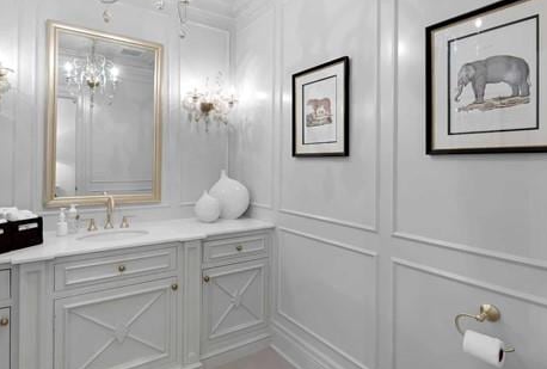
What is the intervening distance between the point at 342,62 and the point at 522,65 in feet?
2.96

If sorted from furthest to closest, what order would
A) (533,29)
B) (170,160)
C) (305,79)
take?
1. (170,160)
2. (305,79)
3. (533,29)

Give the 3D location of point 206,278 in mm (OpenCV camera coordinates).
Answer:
(-468, 637, 2303)

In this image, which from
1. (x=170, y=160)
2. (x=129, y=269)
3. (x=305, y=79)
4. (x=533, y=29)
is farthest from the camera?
(x=170, y=160)

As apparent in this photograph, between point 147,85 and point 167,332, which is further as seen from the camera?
point 147,85

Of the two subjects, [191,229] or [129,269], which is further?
[191,229]

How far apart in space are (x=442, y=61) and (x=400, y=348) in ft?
4.57

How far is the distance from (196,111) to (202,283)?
1.39m

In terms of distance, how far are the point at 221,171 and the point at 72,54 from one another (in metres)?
1.46

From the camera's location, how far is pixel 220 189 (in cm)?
276

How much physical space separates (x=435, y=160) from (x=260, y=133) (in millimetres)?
1432

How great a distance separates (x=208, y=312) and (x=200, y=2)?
2.46 metres

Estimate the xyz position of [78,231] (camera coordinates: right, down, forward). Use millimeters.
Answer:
(-1359, 322, 2242)

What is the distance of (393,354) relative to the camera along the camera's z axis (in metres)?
1.85

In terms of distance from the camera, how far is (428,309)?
1.70 meters

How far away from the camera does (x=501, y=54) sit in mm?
1403

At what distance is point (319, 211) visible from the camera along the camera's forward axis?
2260 mm

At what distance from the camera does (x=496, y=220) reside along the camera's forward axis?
145 centimetres

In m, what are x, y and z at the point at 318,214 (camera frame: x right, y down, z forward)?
(0.28, 0.19, 2.27)

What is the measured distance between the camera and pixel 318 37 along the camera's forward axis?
2223mm

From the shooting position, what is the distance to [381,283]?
190 cm

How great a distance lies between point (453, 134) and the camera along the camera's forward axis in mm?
1564

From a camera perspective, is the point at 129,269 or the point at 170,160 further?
the point at 170,160
